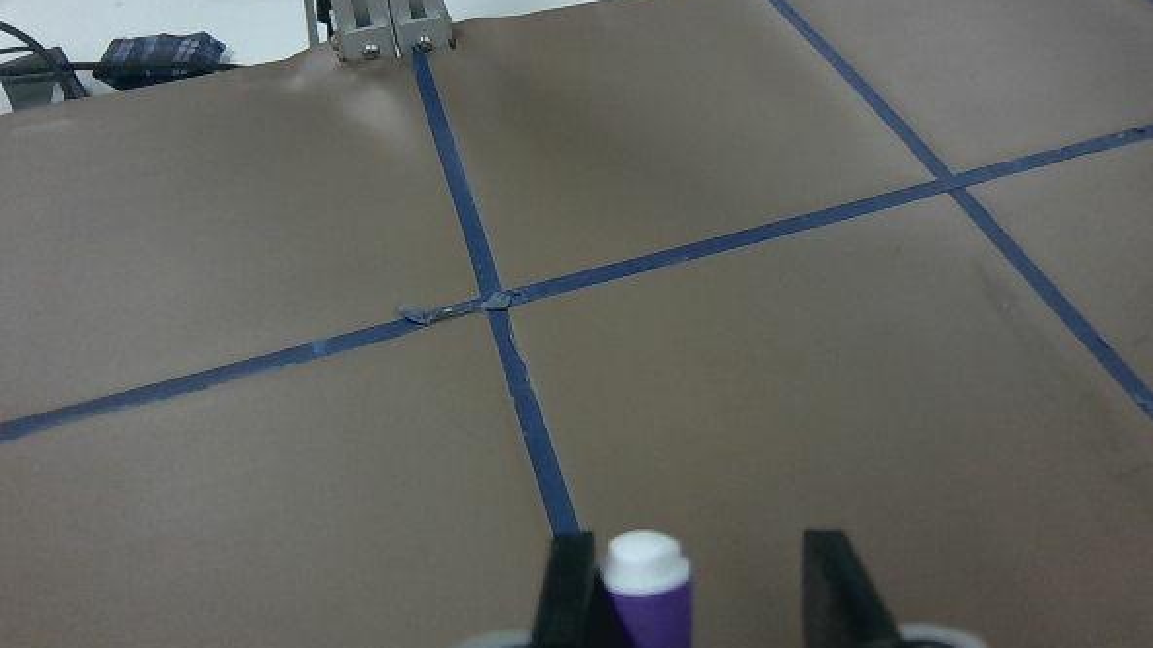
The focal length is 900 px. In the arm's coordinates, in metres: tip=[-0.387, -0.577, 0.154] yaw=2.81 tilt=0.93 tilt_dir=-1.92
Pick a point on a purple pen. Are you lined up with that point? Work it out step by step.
Purple pen: pixel (645, 623)
Where the gripper would land if lowered straight down: (698, 583)
Offset right in the image: about -0.009 m
Offset up in the image: about -0.013 m
Image right, in the arm's axes = (cos(yaw), sin(yaw)) = (cos(2.81), sin(2.81)) = (-0.946, 0.326)
Image up, in the arm's axes = (-sin(yaw), cos(yaw)) = (-0.326, -0.946)
Move = offset right * image right + offset up * image up = -0.009 * (-0.946, 0.326) + (-0.013) * (-0.326, -0.946) = (0.013, 0.009) m
New position = tip + move = (-0.387, -0.577) + (0.013, 0.009) = (-0.374, -0.568) m
Distance to move = sqrt(0.013^2 + 0.009^2) = 0.016 m
Lined up (within 0.02 m)? 0.016 < 0.02, so yes
